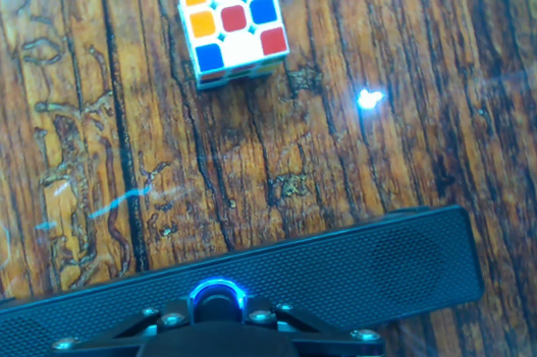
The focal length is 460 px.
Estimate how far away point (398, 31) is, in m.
0.33
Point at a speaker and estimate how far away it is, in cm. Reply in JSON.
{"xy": [385, 258], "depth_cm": 28.1}
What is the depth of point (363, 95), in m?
0.33
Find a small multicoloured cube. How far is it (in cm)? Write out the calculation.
Location: (232, 37)
Endpoints: (189, 45), (283, 23)
Size in the image = sqrt((283 - 189)^2 + (45 - 23)^2) = 97 px
True size: about 5.6 cm
Distance from the camera = focal length * true size / size in the image = 460 * 5.6 / 97 = 26.6 cm
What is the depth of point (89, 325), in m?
0.27
